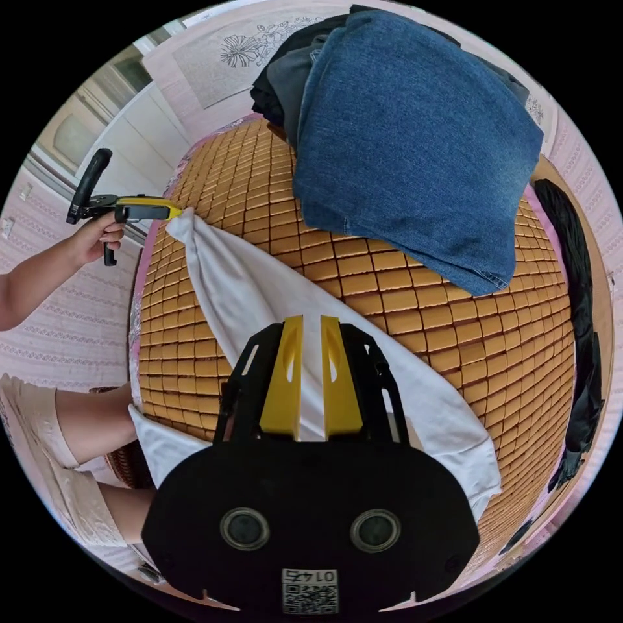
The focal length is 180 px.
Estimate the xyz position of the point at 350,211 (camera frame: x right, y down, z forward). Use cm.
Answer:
(3.6, -10.1, 15.8)

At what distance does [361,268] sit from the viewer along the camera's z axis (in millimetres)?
200

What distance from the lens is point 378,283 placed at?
0.639 feet

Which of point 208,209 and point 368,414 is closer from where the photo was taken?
point 368,414

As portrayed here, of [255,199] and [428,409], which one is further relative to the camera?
[255,199]

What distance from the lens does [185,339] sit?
0.729 feet

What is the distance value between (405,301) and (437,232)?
85 mm

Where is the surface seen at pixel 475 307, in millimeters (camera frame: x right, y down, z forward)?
(197, -11, 168)

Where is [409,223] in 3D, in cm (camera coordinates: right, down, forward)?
(10.0, -9.6, 15.9)

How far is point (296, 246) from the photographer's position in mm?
219

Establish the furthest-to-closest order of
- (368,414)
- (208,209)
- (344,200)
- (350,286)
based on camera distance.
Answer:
1. (208,209)
2. (350,286)
3. (344,200)
4. (368,414)

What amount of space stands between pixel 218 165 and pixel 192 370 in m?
0.433

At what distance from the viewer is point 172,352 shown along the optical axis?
8.79 inches

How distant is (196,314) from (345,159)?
0.255 m

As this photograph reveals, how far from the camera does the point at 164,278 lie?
0.829 feet

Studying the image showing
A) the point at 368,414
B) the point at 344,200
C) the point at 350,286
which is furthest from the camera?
the point at 350,286

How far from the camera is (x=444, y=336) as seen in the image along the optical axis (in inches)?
6.71

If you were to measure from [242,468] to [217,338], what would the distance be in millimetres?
193

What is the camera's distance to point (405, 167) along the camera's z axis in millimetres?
115

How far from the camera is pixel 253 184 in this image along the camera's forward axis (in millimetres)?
258

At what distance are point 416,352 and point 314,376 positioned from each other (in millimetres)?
112

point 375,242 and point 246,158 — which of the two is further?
point 246,158

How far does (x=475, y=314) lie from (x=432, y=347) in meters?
0.075
